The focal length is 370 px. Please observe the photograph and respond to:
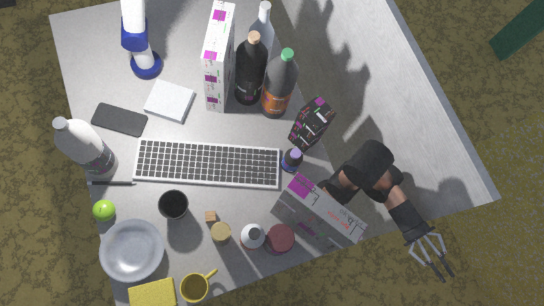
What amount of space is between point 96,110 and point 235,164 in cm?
46.1

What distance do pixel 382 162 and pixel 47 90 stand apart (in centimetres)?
208.1

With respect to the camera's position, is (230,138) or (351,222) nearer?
(351,222)

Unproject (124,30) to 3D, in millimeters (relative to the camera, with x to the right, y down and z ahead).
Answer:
(-404, -336, 1019)

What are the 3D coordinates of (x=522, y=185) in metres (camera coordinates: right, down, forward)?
(1.064, 0.136, 1.596)

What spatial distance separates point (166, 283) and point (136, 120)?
499mm

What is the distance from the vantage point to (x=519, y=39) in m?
2.409

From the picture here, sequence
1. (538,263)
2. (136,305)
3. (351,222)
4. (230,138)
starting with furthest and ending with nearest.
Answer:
(538,263) > (230,138) > (136,305) > (351,222)

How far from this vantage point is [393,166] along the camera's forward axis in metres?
0.988

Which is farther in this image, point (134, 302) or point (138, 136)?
point (138, 136)

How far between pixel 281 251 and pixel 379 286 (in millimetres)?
1250

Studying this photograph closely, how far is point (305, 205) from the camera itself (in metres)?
0.834

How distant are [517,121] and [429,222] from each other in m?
0.966

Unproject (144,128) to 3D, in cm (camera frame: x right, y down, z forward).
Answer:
(-39.6, -7.7, 115.3)

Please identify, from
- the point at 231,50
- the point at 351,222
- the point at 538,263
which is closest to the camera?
the point at 351,222

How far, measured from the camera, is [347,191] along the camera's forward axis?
3.051 ft

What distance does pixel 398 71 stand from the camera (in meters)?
0.923

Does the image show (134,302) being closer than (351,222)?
No

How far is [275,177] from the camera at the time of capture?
113.7 cm

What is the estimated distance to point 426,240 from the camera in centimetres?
96.3

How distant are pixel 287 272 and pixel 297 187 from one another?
1.260 meters

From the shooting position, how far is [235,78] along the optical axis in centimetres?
111.8

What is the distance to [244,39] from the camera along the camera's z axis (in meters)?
1.304
